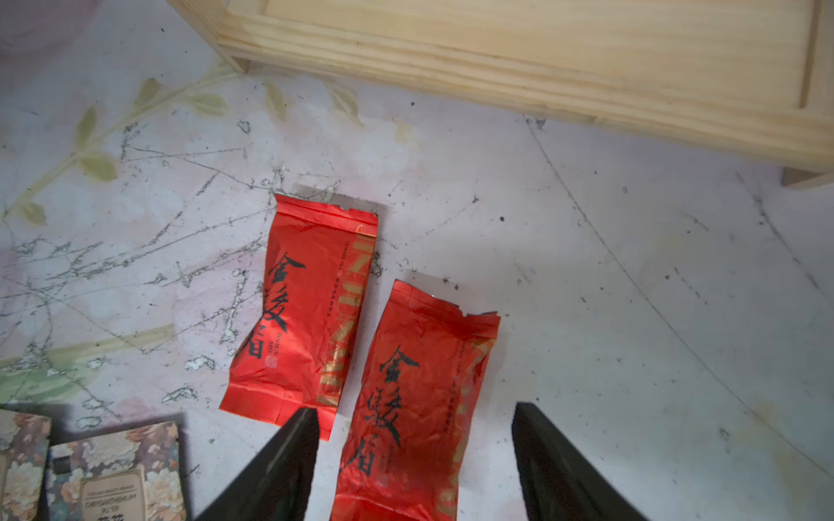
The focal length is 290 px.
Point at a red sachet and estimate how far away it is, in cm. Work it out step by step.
Location: (288, 371)
Endpoints: (263, 304), (356, 328)
Size in the image = √((356 - 263)² + (328 - 304)²) = 96 px
Actual size ≈ 4.4 cm
Depth = focal length × actual size / size in the image = 290 × 4.4 / 96 = 13.3 cm
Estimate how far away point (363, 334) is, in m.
0.154
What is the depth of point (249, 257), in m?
0.165
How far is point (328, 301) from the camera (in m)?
0.139
